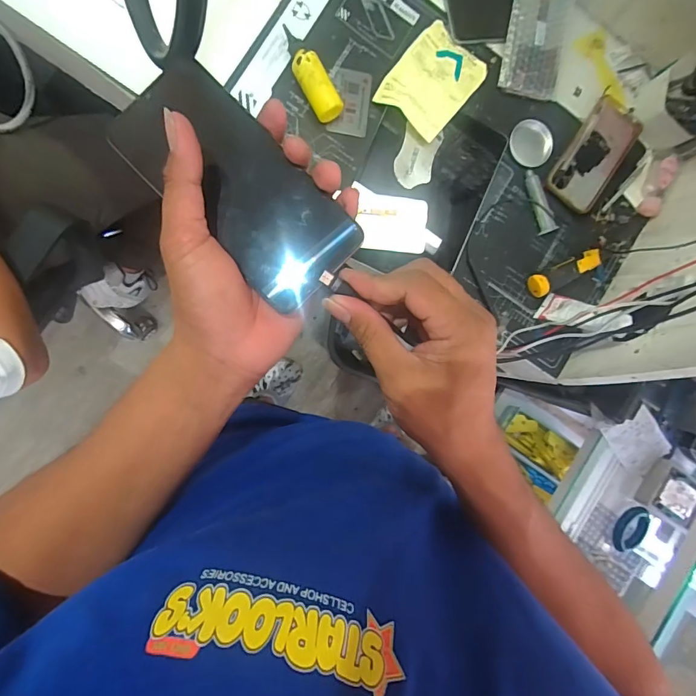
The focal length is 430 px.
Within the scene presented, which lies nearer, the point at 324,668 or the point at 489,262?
the point at 324,668

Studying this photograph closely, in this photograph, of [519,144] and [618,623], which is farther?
[519,144]

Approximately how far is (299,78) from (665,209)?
55.6cm

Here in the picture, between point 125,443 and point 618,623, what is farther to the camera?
point 618,623

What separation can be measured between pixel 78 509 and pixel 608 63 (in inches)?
33.61

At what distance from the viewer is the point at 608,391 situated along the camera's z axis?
29.06 inches

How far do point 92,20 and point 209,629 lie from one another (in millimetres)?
912

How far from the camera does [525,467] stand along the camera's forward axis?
110.0cm

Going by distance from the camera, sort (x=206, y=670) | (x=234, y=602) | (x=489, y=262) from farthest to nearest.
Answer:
(x=489, y=262) > (x=234, y=602) > (x=206, y=670)

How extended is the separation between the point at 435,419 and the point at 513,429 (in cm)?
94.0

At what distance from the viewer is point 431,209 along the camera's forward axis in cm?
58.2

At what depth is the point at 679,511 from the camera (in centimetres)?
84.9

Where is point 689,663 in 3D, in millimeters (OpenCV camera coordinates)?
(654, 604, 816)

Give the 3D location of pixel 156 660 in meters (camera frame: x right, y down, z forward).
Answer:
(-0.064, 0.104, 0.142)

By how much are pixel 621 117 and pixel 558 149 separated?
5.19 inches

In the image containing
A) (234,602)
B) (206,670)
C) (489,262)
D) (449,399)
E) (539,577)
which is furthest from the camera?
(489,262)

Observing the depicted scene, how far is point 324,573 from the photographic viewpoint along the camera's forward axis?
181 millimetres

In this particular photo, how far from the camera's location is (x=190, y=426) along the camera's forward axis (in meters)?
0.269

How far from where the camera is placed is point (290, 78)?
0.557 m

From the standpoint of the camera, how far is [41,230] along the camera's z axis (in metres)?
0.597

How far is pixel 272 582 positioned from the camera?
0.556 ft

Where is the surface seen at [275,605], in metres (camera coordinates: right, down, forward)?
(-0.027, 0.097, 0.161)

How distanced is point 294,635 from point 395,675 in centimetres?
3.9
